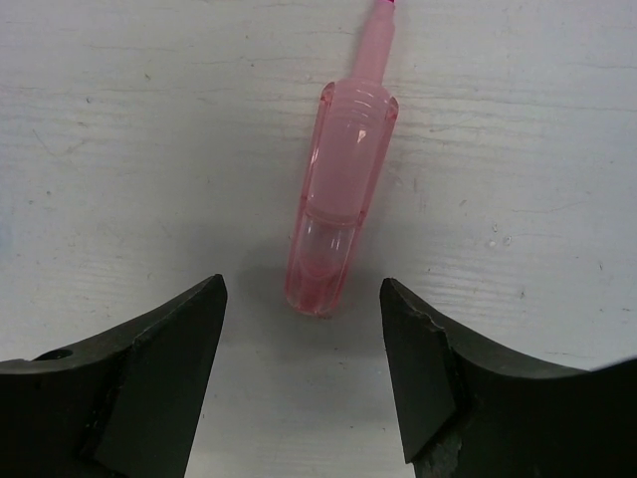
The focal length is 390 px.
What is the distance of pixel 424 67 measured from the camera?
136mm

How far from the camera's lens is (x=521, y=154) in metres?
0.141

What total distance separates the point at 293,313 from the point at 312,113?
78mm

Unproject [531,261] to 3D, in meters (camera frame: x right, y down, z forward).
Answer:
(0.082, 0.006, 0.150)

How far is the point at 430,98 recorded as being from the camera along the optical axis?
0.453ft

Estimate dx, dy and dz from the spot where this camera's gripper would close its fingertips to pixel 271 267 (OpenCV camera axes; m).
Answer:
(-0.013, -0.008, 0.006)

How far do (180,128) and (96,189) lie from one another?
4.2cm

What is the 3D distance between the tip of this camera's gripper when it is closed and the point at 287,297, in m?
0.010

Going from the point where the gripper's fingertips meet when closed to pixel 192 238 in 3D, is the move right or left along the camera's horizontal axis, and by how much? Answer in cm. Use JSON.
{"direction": "left", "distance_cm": 4.4}

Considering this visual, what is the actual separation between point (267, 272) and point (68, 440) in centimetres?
9.9

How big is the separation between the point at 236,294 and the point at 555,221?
127mm

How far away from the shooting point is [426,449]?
0.303ft

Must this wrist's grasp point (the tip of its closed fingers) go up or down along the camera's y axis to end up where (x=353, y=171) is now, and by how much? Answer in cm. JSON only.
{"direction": "up", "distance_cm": 4.1}

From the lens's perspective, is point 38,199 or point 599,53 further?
point 38,199

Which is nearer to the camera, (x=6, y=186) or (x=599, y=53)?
(x=599, y=53)

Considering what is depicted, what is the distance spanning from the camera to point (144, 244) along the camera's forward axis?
0.512ft

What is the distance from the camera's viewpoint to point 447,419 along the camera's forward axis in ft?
0.255

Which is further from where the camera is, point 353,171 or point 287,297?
point 287,297

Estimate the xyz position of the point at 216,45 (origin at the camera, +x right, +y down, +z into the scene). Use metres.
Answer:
(-0.036, -0.071, 0.138)

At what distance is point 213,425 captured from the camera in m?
0.174

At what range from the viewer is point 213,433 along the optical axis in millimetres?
175

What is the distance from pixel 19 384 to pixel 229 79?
0.394 ft

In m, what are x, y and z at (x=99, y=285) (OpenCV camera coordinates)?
(-0.092, 0.017, 0.161)

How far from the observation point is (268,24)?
0.444 feet

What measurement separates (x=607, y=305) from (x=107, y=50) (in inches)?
8.39
